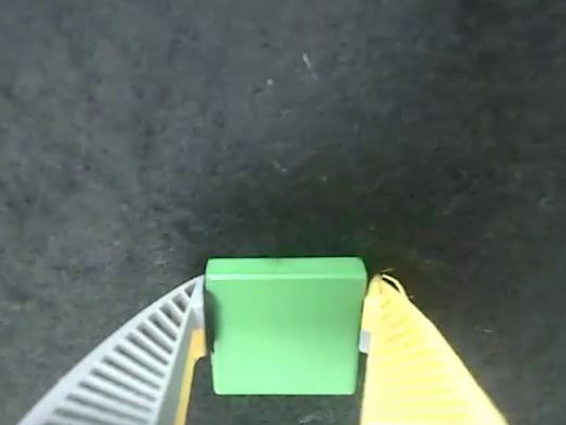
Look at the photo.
depth of the spot at (x=548, y=347)
(Unit: inches) Digits only.
5.1

Depth reading at the spot at (x=300, y=344)? (Unit: inches) Digits only.
4.4

From this vantage point, how far off is the spot at (x=338, y=391)? (Unit: inches) Digits only.
4.6

Now find how far the spot at (x=300, y=344) is from the spot at (x=411, y=322). (Unit: inches) Digits only.
1.0

the depth at the spot at (x=540, y=367)? (Unit: inches) Digits only.
5.2

what is distance between the spot at (x=338, y=391) and the spot at (x=548, y=347)
(Unit: inches) Digits only.
2.1

